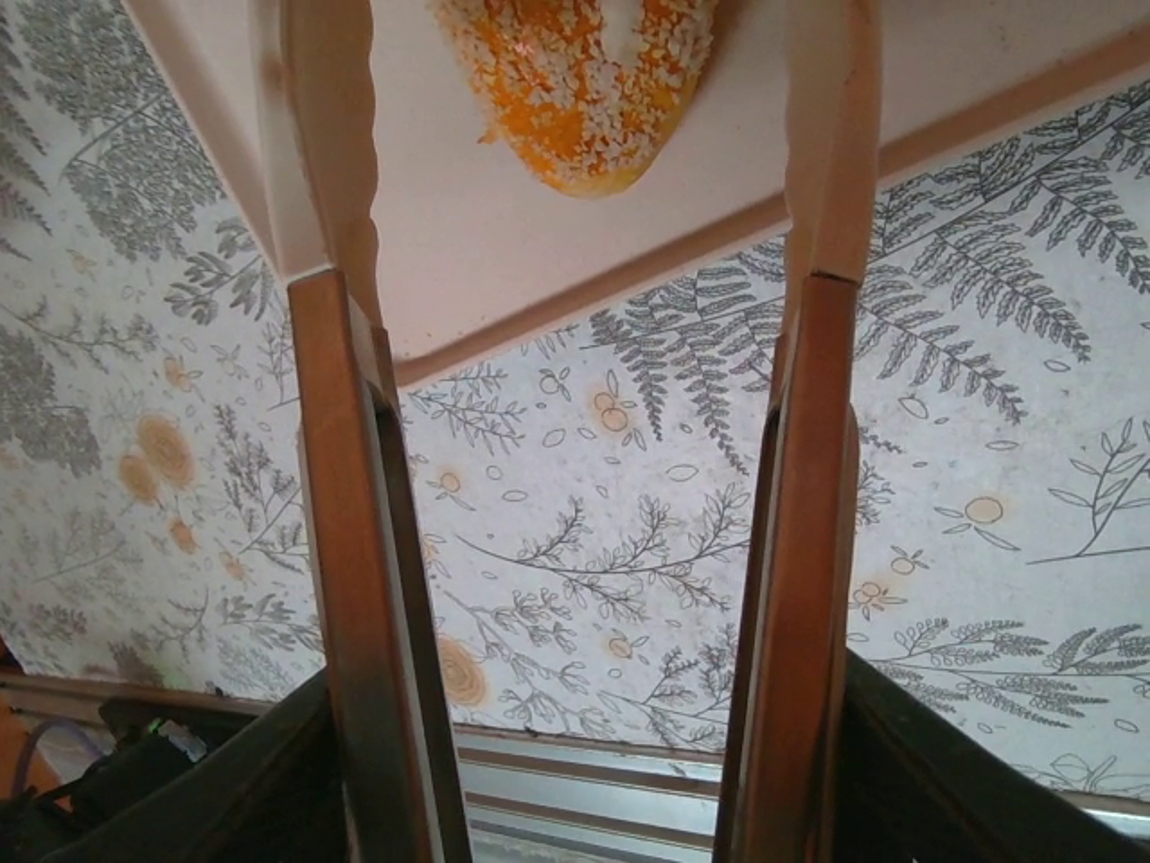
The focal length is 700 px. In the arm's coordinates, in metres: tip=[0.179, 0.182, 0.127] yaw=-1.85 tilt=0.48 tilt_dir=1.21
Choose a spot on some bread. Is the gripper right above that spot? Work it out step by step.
Bread: at (581, 81)
Spot straight below the gripper: (592, 672)
Error right in the picture ≈ -0.038 m
Error up in the picture ≈ 0.075 m
Picture right, in the arm's axes = (cos(yaw), sin(yaw)) = (cos(-1.85), sin(-1.85)) = (-0.276, -0.961)
Picture up, in the arm's axes = (-sin(yaw), cos(yaw)) = (0.961, -0.276)
Move = error right × picture right + error up × picture up = -0.038 × (-0.276, -0.961) + 0.075 × (0.961, -0.276) = (0.083, 0.016) m
Target = tip + move = (0.179, 0.182) + (0.083, 0.016) = (0.262, 0.198) m
Length of the move = √(0.083² + 0.016²) = 0.085 m
Lined up (within 0.02 m)? 0.085 ≥ 0.02, so no
